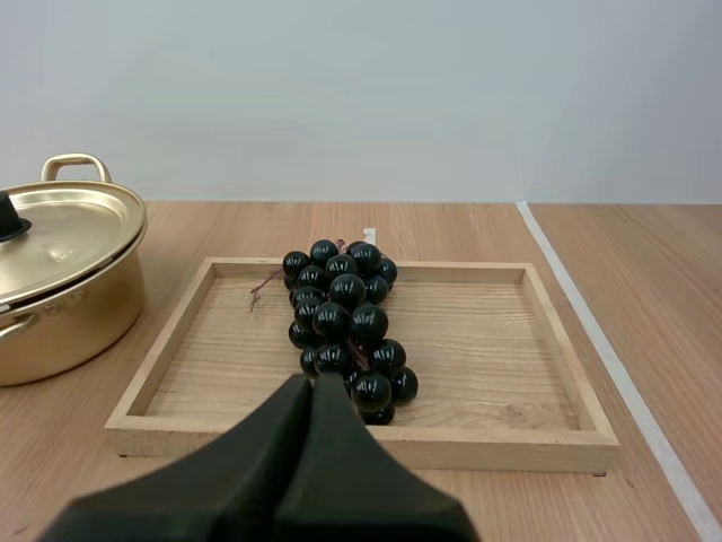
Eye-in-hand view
By my estimate, the tray at (x=485, y=350) is 285 mm from the camera.
By my estimate, the grapes at (x=344, y=322) are 235 mm from the camera.
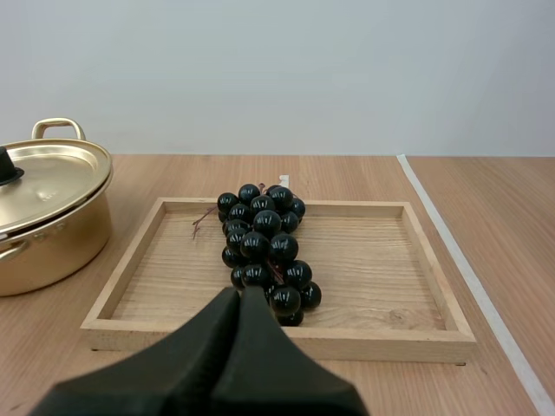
By my estimate, the surface at (x=269, y=217) is 250 mm from the camera.
By my estimate, the surface at (x=392, y=196) is 391 mm from the camera.
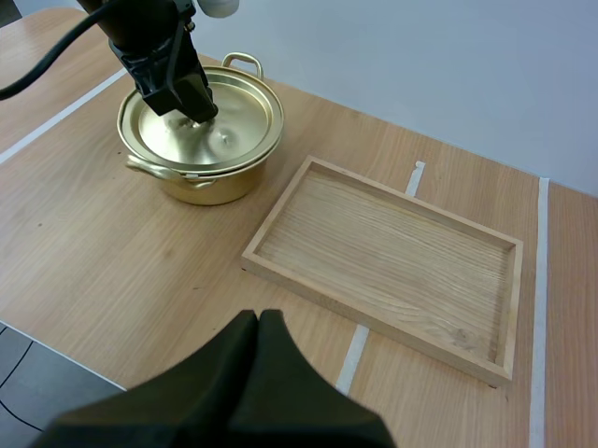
By my estimate, the pot at (x=202, y=183) is 348 mm from the camera.
By my estimate, the surface at (x=32, y=256) is 347 mm from the camera.
